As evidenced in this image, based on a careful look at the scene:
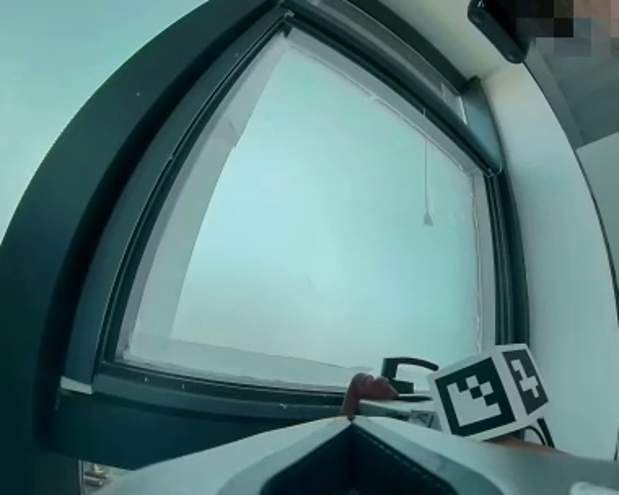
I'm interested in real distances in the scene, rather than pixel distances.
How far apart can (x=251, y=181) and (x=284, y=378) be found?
1.012ft

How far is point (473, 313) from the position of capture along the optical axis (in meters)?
0.570

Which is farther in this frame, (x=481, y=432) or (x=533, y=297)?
(x=533, y=297)

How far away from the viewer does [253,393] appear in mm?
242

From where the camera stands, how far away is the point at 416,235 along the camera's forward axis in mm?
542

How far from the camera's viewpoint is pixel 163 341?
27.6 cm

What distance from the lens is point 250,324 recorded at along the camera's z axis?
32.8 centimetres

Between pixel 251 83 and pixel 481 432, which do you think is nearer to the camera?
pixel 481 432

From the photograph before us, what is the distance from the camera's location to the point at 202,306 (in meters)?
0.311

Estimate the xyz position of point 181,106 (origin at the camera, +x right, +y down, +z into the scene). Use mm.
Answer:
(-165, -185, 298)

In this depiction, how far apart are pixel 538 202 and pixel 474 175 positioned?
0.788 ft

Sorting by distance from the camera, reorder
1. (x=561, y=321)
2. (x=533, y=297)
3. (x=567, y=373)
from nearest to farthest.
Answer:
(x=567, y=373)
(x=561, y=321)
(x=533, y=297)

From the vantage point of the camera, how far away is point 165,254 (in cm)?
31.3

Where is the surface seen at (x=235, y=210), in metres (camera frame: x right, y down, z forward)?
(-0.111, -0.057, 0.376)

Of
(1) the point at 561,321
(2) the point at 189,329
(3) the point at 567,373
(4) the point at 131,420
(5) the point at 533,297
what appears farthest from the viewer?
(5) the point at 533,297

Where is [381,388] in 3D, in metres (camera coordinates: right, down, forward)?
(0.084, 0.165, 0.250)

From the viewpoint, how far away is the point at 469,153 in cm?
69.1

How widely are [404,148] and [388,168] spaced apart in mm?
123

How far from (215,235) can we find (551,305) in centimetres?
82.4

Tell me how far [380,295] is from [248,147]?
0.353 m

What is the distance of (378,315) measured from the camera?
1.392 feet

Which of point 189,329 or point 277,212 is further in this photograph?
point 277,212

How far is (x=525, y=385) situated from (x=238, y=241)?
0.372 meters
